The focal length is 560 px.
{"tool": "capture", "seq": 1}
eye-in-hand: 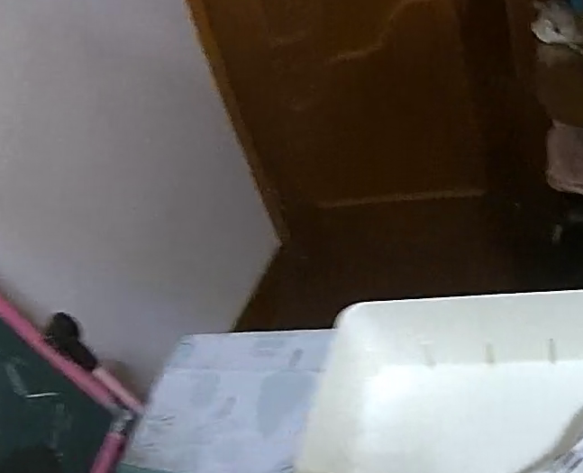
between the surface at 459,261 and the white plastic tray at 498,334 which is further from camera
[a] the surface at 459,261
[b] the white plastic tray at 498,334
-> a
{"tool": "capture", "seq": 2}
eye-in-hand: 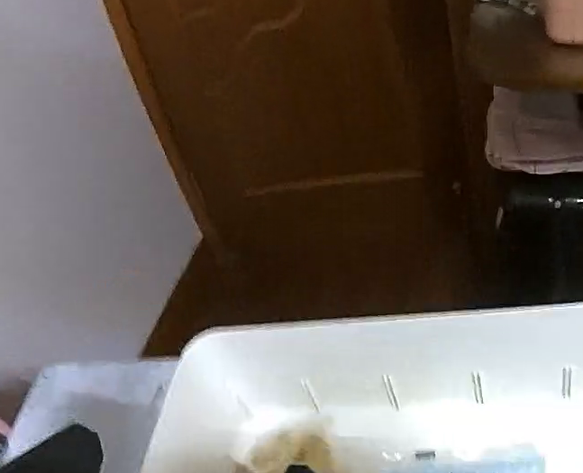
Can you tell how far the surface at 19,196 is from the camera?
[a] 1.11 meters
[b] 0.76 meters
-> a
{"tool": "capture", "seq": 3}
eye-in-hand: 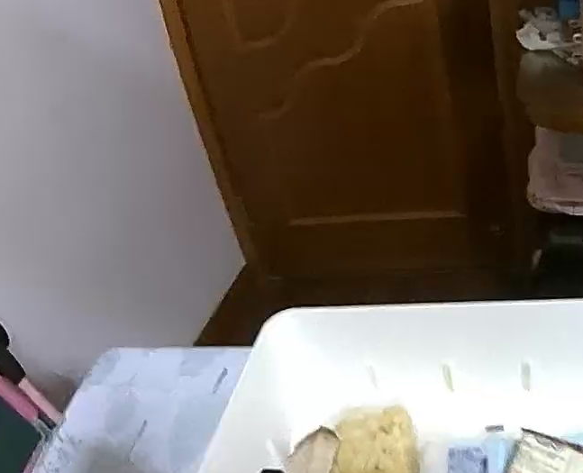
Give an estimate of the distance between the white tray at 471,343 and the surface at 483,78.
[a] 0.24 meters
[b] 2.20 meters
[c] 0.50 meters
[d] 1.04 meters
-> d
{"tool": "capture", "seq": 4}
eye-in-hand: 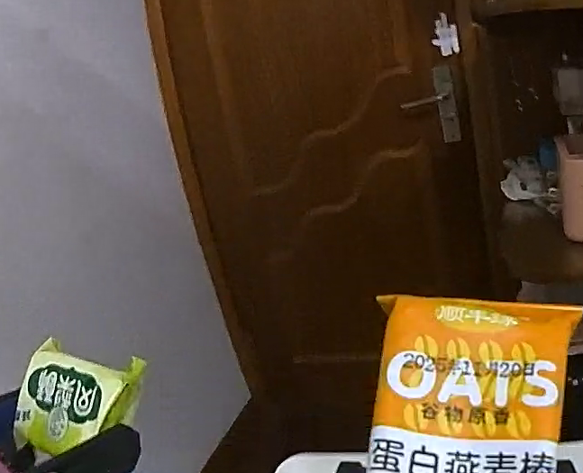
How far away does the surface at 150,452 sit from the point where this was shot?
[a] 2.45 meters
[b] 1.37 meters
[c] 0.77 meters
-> b
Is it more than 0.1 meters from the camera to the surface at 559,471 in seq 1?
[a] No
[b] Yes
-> b
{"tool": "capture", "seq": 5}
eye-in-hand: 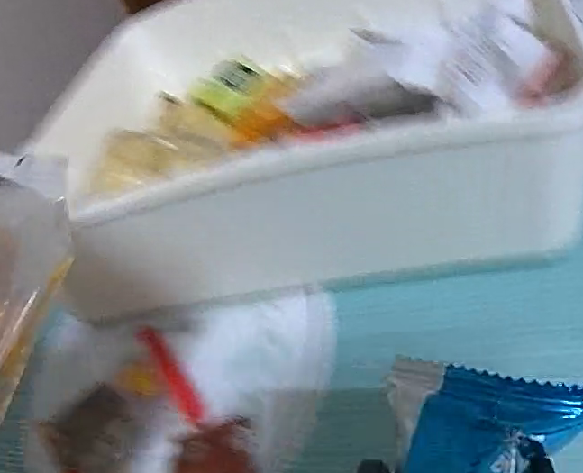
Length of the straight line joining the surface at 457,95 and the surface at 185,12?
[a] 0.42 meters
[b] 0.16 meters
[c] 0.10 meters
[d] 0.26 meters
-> d
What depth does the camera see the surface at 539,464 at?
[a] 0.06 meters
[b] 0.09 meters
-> b
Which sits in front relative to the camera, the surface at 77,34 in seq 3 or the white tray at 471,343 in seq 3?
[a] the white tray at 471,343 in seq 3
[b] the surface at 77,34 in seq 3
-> a
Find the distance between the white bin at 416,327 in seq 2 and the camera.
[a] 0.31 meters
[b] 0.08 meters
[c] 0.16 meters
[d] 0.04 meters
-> a
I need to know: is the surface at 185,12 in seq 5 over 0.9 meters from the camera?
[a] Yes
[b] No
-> b
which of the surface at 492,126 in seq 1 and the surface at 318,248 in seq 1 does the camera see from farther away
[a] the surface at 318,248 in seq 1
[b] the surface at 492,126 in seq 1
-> a
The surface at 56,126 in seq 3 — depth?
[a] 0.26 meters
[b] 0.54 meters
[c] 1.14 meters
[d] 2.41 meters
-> c
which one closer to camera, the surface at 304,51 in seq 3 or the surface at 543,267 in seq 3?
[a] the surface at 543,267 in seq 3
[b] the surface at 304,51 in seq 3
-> a
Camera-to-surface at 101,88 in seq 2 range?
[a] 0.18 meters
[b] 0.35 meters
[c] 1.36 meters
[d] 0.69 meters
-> c
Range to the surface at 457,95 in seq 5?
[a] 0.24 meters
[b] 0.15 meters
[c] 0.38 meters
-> a
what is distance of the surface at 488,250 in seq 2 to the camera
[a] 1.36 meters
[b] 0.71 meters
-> a
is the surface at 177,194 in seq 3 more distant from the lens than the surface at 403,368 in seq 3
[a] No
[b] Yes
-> b
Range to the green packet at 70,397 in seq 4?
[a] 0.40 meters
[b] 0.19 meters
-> b
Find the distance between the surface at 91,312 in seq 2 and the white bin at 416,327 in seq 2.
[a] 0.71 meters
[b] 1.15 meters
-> b
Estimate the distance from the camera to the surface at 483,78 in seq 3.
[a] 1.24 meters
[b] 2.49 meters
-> a
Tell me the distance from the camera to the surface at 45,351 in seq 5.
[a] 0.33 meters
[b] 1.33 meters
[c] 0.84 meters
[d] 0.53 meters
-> a
